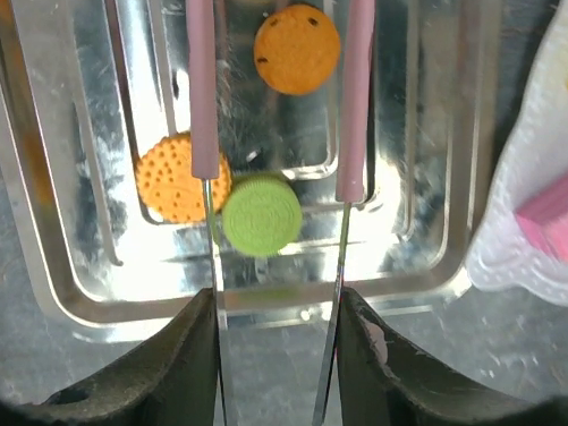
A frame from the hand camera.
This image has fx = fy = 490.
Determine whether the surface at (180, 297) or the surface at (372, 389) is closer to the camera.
the surface at (372, 389)
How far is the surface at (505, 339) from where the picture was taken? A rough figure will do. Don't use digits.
thirty-two centimetres
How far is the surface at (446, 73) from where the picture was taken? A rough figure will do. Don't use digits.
twenty-seven centimetres
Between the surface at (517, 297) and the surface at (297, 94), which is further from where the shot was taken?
the surface at (517, 297)
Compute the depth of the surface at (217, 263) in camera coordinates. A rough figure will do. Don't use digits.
twenty-eight centimetres
